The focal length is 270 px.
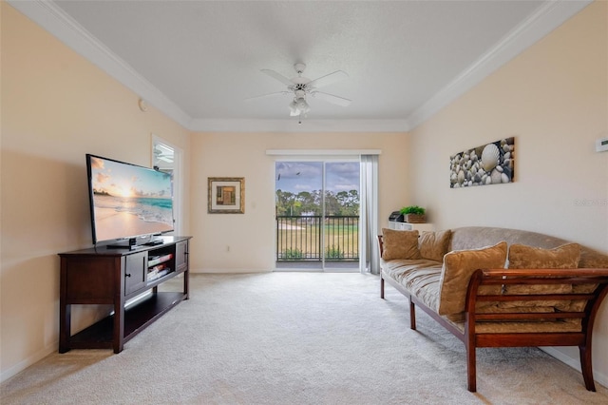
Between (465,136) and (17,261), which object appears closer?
(17,261)

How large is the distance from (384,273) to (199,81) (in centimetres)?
331

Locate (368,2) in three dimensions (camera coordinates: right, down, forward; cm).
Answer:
(48, -151, 201)

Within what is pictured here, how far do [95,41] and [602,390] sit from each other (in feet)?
15.5

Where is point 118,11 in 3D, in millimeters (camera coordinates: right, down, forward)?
(-1470, -1507, 2104)

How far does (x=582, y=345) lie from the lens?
1.72 metres

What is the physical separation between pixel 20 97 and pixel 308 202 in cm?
389

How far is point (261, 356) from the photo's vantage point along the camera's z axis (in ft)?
6.81

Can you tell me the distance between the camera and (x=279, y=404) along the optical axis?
5.14ft

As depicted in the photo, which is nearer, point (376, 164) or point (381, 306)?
point (381, 306)

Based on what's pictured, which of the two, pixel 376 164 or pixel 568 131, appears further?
pixel 376 164

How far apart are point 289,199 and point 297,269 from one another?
4.35 ft

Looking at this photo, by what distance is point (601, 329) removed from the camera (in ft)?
5.82

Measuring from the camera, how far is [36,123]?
2.00 metres

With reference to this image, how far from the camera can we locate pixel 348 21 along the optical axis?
2201mm

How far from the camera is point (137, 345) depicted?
2.24m

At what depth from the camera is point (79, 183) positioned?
237 cm

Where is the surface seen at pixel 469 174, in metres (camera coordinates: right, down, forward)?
(1.95, -0.33, 3.12)

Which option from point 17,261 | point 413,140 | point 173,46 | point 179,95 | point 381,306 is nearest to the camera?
point 17,261

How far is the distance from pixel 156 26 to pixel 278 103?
1.91m

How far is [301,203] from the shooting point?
5109 mm

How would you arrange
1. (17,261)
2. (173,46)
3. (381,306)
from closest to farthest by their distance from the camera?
1. (17,261)
2. (173,46)
3. (381,306)

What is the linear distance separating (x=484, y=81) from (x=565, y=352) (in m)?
2.61
